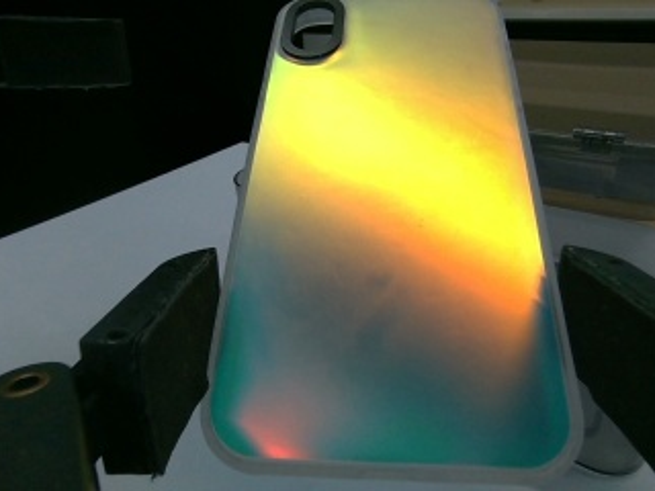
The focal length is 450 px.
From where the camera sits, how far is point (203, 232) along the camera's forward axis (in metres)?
0.41

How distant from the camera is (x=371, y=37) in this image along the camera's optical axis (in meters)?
0.15

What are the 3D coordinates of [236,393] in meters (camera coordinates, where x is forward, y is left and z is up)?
(0.087, 0.017, -0.029)

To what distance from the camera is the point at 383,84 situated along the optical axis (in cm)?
13.3

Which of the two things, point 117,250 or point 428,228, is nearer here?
point 428,228

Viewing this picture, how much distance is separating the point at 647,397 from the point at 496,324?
0.090 feet

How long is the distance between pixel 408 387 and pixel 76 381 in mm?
55

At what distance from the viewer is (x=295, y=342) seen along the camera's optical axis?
90 mm

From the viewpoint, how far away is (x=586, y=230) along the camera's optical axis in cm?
30.6

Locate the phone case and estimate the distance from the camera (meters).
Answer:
[398,234], 0.098 meters

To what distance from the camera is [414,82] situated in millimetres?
133

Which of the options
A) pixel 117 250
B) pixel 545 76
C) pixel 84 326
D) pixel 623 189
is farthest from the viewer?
pixel 545 76

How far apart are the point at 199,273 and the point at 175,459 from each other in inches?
6.57

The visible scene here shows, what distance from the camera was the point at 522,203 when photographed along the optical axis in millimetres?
101

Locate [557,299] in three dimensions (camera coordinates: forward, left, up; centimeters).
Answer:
(8.9, -4.8, -1.1)

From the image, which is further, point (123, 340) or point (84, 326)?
point (84, 326)

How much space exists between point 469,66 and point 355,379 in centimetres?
10.4

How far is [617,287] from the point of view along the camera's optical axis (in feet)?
0.25
